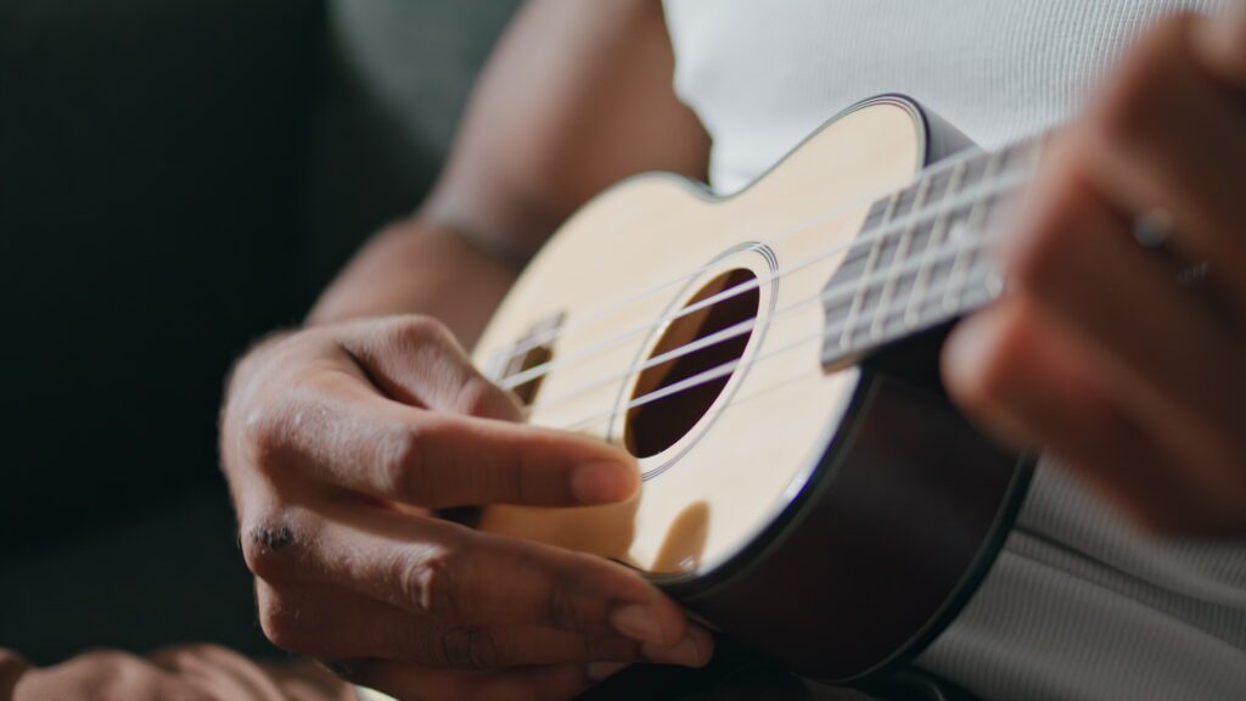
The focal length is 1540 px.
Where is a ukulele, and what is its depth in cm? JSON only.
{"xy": [783, 386], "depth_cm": 40.4}
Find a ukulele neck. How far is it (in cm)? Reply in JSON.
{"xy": [925, 252], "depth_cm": 35.2}
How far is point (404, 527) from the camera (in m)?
0.447
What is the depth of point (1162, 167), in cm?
30.3
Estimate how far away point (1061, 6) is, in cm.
45.4
